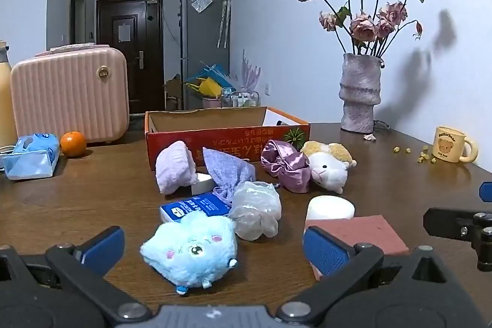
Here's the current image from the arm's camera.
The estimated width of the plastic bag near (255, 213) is 5.6 centimeters.
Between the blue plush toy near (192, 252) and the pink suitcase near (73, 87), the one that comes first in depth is the blue plush toy.
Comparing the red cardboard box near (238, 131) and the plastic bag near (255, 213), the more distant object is the red cardboard box.
